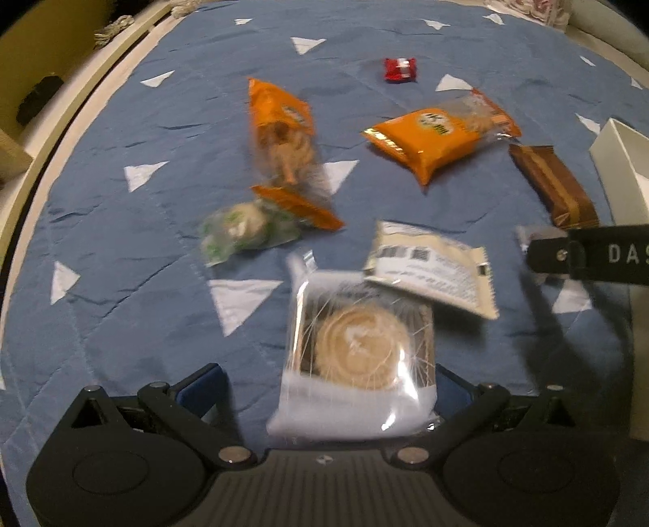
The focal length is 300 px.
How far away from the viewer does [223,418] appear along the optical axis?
0.147 meters

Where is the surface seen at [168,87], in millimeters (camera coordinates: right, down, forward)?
(-168, -226, 237)

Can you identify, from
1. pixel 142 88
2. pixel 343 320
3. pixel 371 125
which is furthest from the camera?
pixel 142 88

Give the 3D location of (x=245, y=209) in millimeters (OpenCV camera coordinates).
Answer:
(-46, -50, 168)

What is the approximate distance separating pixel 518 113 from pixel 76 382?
1.423ft

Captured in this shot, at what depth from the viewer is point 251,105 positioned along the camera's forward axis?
183mm

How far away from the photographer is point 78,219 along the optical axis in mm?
189

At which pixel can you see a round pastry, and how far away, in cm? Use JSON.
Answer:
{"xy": [357, 348], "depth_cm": 13.0}

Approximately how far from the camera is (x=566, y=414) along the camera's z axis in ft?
0.214

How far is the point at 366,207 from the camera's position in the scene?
18.9cm

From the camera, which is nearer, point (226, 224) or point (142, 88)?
point (226, 224)

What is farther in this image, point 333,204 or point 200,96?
point 200,96

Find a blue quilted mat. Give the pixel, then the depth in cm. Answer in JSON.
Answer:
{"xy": [121, 226], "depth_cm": 18.5}

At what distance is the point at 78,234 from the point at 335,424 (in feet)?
0.785

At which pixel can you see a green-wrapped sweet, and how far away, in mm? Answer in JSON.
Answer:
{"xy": [239, 231], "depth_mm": 165}

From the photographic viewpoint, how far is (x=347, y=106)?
220 mm

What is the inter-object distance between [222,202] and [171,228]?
4.0 centimetres

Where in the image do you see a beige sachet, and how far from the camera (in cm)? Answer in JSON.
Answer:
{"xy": [434, 267], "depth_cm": 14.3}

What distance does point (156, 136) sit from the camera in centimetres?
21.4

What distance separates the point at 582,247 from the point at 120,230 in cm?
27.7

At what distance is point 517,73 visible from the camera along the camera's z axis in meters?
0.221
